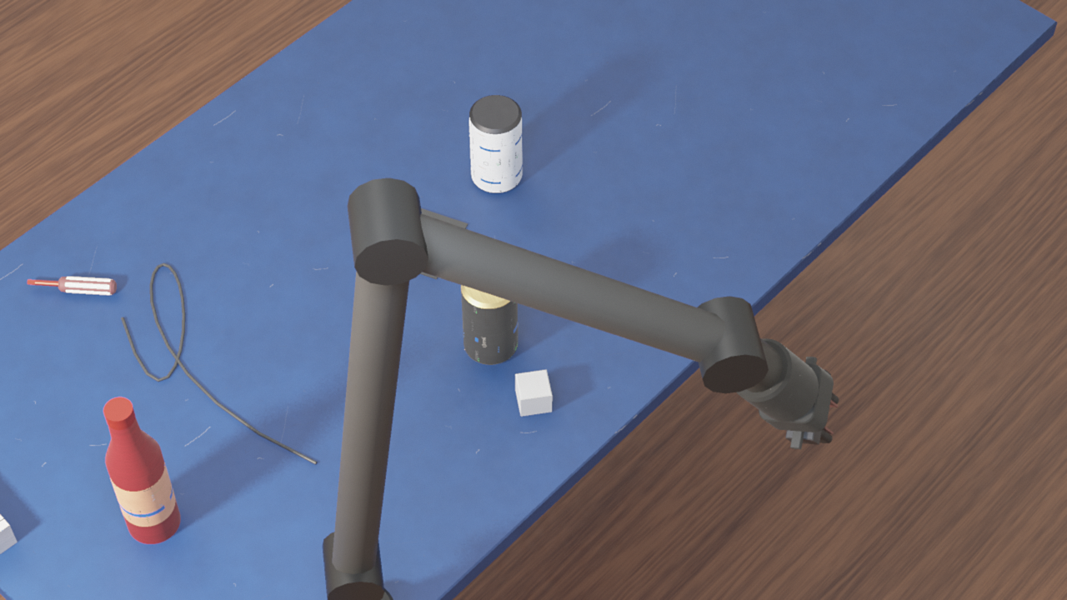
Give me the depth of the can at (496, 143). [m] Answer in JSON.
Answer: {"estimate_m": 2.32}
Of the bottle at (139, 477) and point (427, 284), which sits deeper in the scene? Answer in JSON.
Answer: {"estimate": "point (427, 284)"}
Point (170, 527) is how far from point (679, 563)? [m] Answer in JSON.
Answer: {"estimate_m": 1.00}
Checking: how far is point (170, 527) from my camera right now? [m] Answer in JSON.
Answer: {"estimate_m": 2.08}
What distance is point (142, 364) from the camera at? [m] Answer in JSON.
Answer: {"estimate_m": 2.23}
